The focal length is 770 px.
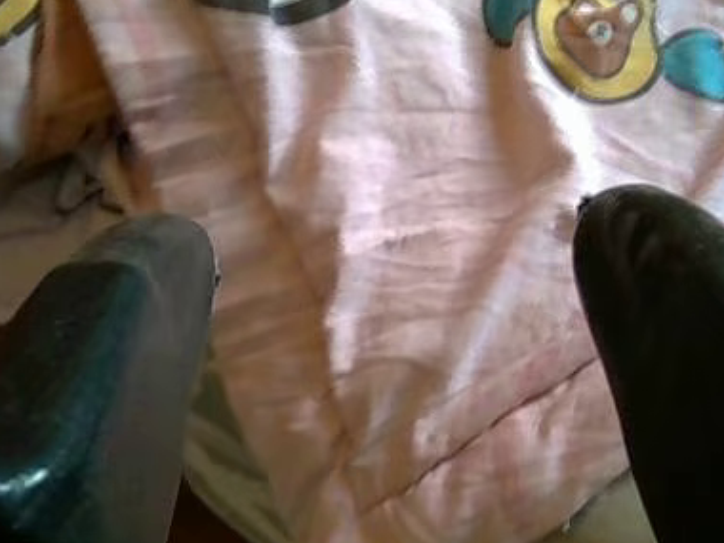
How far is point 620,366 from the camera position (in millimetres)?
88

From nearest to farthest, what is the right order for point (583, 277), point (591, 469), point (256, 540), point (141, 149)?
1. point (583, 277)
2. point (591, 469)
3. point (141, 149)
4. point (256, 540)

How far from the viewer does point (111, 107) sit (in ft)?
1.142

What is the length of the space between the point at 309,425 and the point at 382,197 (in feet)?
0.354

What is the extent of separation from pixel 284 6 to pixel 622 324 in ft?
0.979

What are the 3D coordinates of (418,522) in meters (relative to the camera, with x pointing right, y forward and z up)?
(0.023, 0.306, -0.103)

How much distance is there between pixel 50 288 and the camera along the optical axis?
0.071 m

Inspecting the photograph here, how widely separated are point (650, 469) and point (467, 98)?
1.033 feet

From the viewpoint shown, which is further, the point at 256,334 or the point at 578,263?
the point at 256,334

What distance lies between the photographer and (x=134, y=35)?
0.338 meters

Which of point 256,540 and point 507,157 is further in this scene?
point 256,540

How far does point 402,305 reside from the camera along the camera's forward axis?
331 mm

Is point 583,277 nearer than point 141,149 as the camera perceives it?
Yes

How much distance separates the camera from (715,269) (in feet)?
0.230

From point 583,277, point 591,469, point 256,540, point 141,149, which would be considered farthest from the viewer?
point 256,540

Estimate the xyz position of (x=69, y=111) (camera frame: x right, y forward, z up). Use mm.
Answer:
(-131, 345, 71)

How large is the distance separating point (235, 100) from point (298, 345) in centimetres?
11.4

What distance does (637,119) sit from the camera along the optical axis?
0.373 m

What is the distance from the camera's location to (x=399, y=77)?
36.7cm

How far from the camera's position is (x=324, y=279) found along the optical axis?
33.6 centimetres

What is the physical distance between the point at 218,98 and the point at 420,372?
0.152 m

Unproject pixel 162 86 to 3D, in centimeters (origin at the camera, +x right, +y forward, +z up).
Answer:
(-8.9, 34.2, 8.2)

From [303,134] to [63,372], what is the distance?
0.966 feet
